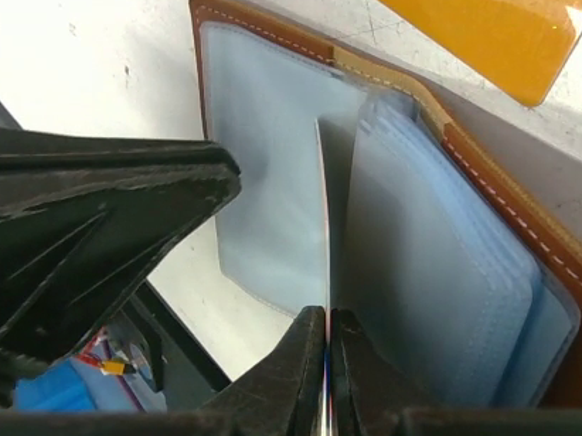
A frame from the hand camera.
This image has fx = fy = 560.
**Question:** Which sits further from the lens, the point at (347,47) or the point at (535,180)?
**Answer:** The point at (347,47)

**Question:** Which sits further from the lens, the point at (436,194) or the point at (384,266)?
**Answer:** The point at (384,266)

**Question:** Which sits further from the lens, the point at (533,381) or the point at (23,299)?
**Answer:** The point at (23,299)

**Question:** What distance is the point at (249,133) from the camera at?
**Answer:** 18.2 centimetres

